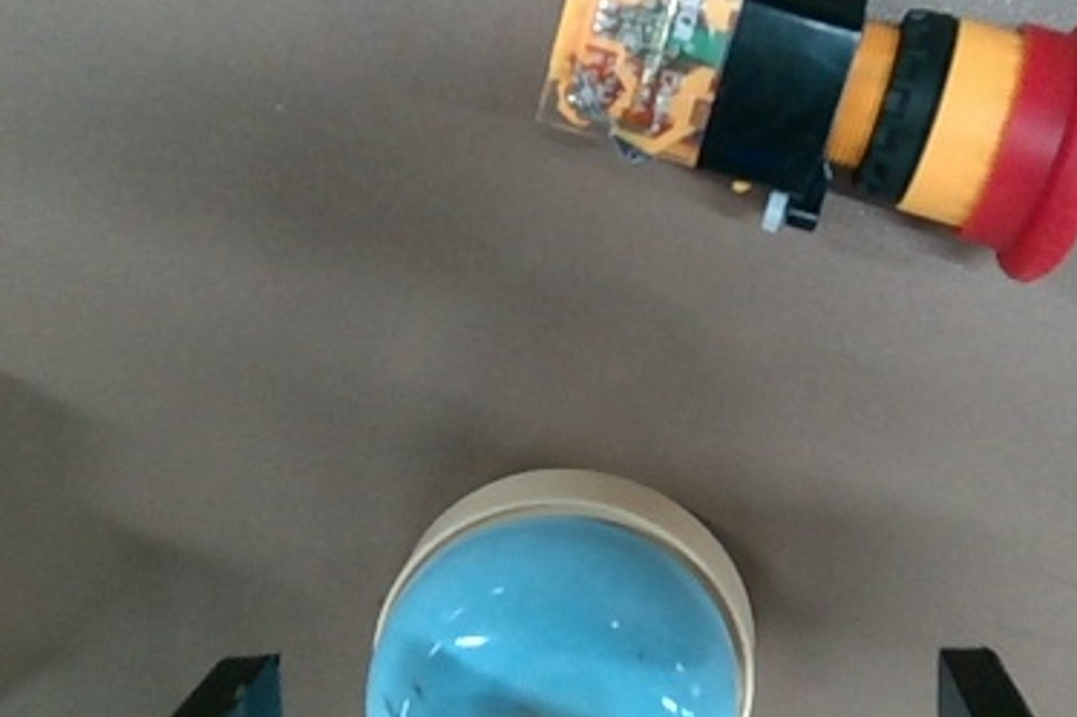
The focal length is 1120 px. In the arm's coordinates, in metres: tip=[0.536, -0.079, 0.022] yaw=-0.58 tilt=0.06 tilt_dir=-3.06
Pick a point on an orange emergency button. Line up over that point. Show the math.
Orange emergency button: pixel (839, 87)
Spot straight below the gripper: (609, 672)
Gap right in the image ≈ 0.033 m
Gap up in the image ≈ 0.085 m
Image right, in the arm's axes = (cos(yaw), sin(yaw)) = (cos(-0.58), sin(-0.58)) = (0.836, -0.548)
Image up, in the arm's axes = (-sin(yaw), cos(yaw)) = (0.548, 0.836)
Move = gap right × image right + gap up × image up = 0.033 × (0.836, -0.548) + 0.085 × (0.548, 0.836) = (0.074, 0.053) m
New position = tip + move = (0.536, -0.079) + (0.074, 0.053) = (0.610, -0.026) m
Distance to move = √(0.074² + 0.053²) = 0.091 m
Already lined up (within 0.02 m)? 0.091 ≥ 0.02, so no
